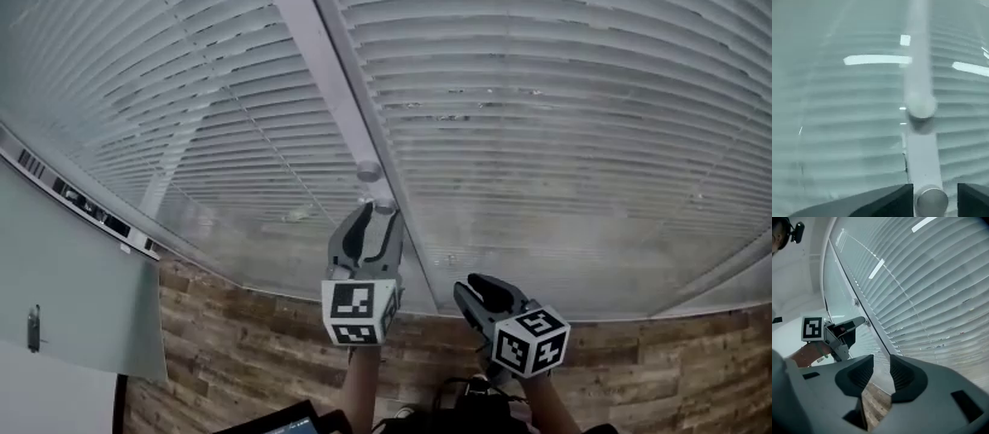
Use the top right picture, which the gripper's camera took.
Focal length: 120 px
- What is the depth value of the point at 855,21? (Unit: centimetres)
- 24.5 centimetres from the camera.
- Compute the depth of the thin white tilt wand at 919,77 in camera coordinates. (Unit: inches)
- Roughly 5.5 inches from the viewpoint.
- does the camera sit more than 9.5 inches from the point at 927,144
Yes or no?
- no
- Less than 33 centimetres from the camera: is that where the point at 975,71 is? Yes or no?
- yes
